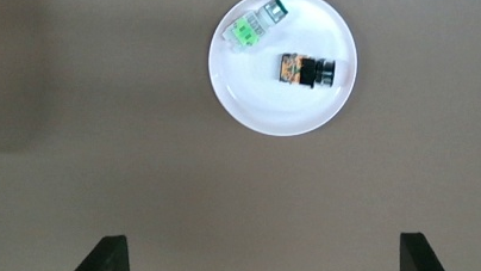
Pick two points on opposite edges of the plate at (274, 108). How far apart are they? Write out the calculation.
Actual size ≈ 18.4 cm
Edge pixels: (208, 62), (356, 62)
Size in pixels = 356 - 208 = 148 px
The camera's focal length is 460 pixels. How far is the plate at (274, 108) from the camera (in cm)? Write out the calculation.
Distance from the camera = focal length × actual size / size in pixels = 460 × 18.4 / 148 = 57.2 cm
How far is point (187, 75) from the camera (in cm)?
59.5
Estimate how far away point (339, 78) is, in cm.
58.0
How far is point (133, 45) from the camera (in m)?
0.590
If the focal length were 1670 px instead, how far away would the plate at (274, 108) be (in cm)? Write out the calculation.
Distance from the camera = focal length × actual size / size in pixels = 1670 × 18.4 / 148 = 207.6 cm
